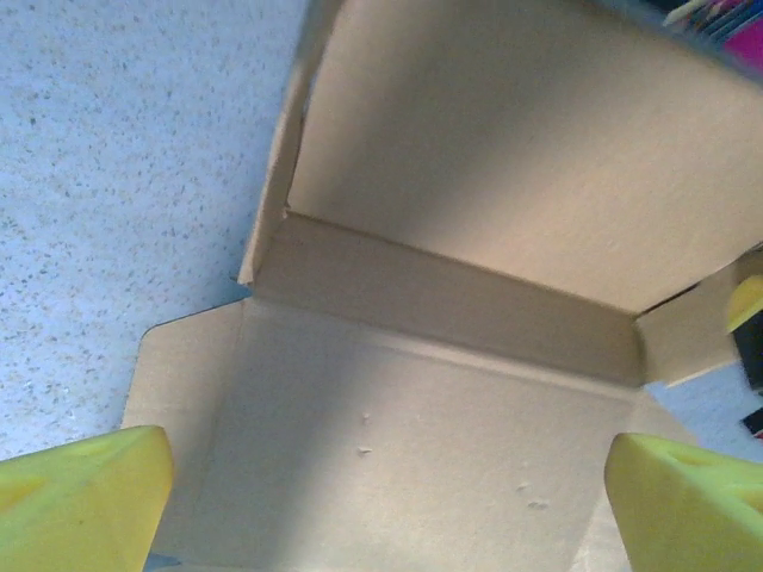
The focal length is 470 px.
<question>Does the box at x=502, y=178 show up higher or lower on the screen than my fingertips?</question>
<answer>higher</answer>
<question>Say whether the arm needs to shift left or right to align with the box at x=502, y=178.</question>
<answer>right</answer>
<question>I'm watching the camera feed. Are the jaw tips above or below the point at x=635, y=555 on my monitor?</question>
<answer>above</answer>
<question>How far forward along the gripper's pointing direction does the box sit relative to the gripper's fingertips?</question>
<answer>about 17.6 cm</answer>
